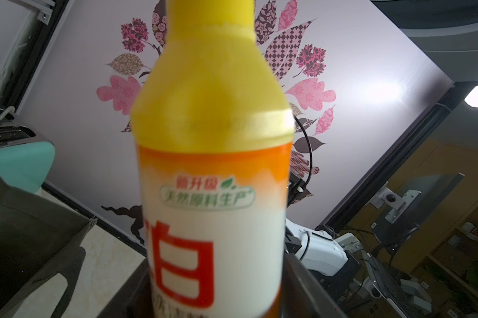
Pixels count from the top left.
The bottle at [212, 119] — how much sideways and how much up or down to line up, in millimeters? Just the number. Use signs: + is right and down. (-2, -69)
What's the depth of the bottle at [212, 119] in this frame, in millimeters? Just the number. 55
